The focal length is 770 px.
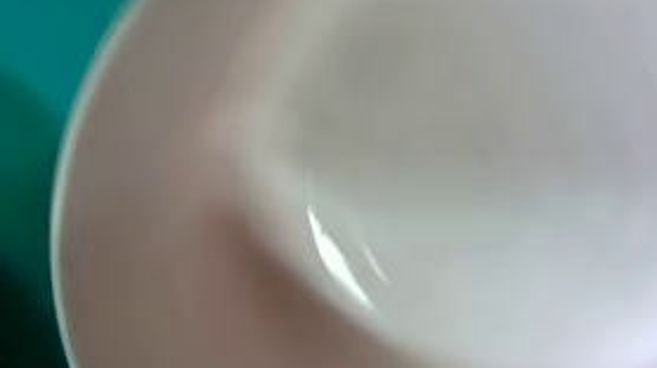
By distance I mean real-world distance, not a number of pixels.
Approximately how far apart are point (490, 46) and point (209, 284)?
6.3 cm

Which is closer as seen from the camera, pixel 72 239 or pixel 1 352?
pixel 72 239

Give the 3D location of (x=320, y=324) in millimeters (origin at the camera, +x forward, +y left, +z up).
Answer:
(144, 2, -26)

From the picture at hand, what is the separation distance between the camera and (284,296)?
14.3 centimetres

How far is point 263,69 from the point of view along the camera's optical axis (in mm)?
130

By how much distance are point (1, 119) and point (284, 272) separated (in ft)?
0.211

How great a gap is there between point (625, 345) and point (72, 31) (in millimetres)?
115

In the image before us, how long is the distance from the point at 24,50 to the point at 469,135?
8.5 cm

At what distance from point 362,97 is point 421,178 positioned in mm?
18

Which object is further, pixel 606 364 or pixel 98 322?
pixel 606 364

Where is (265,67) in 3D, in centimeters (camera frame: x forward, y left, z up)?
(13.0, 1.1, 2.0)

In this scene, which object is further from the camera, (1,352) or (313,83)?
(1,352)

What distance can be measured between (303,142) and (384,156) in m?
0.014

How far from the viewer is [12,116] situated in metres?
0.146

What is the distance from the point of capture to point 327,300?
0.473ft

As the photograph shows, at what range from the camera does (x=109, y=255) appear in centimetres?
12.7

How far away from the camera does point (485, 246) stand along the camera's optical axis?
144mm

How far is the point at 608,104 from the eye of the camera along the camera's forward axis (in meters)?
0.139

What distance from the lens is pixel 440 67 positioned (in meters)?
0.135

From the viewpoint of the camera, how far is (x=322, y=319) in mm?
144

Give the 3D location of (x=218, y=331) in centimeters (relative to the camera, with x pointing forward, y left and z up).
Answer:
(14.0, 2.0, -2.7)
